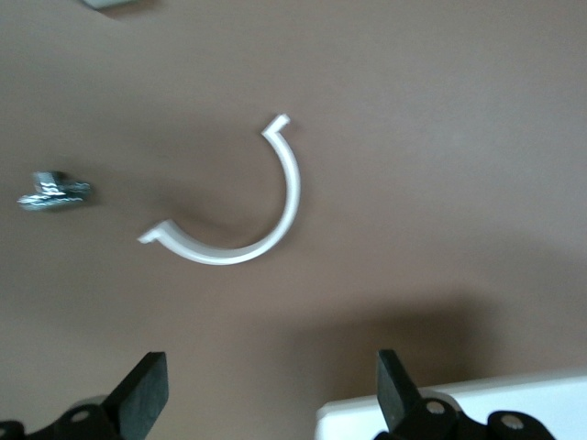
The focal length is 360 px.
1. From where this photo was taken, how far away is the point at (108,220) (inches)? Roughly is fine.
About 15 inches.
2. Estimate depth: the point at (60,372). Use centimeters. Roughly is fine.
About 44 centimeters from the camera.
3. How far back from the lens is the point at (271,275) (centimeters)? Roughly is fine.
Depth: 40 centimeters.
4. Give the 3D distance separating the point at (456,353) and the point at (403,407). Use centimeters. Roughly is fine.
That's roughly 36 centimeters.
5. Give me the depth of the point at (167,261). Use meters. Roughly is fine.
Roughly 0.40 meters from the viewpoint.
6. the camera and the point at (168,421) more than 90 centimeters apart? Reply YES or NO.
NO
